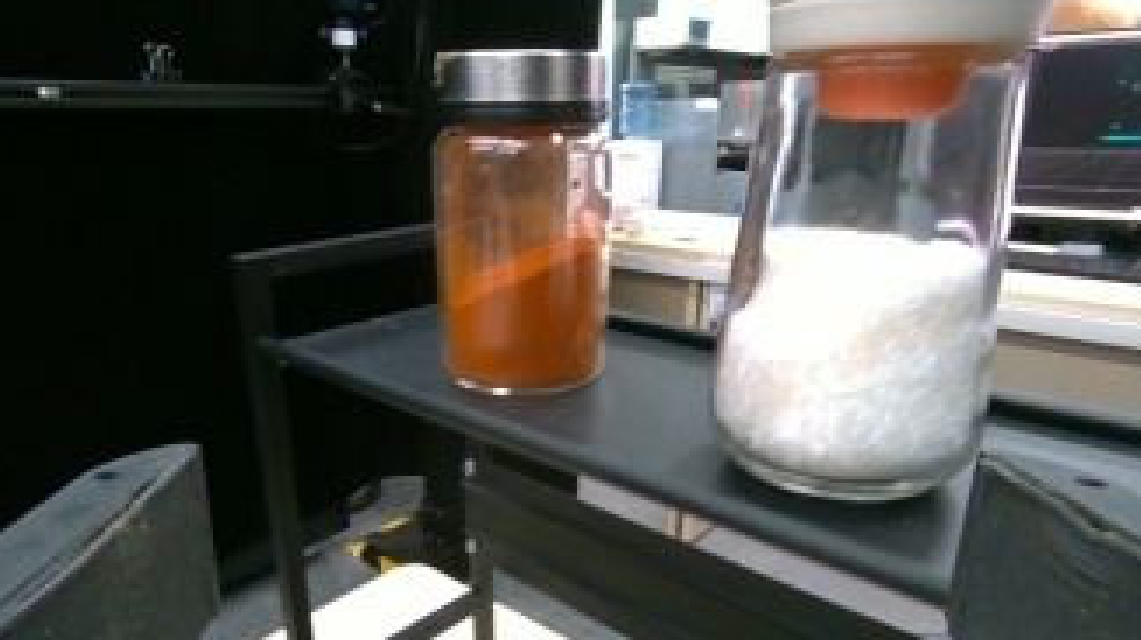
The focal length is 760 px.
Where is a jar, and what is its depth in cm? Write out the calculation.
Position in the image: (519, 145)
Endpoints: (435, 222), (603, 222)
Span in pixels = 603 − 435 = 168 px
Real span ≈ 5.3 cm
Distance = focal length × real span ÷ span in pixels = 760 × 5.3 ÷ 168 = 24.0 cm
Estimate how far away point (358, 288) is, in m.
1.589
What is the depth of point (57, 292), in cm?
116.3
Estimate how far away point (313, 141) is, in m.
1.411
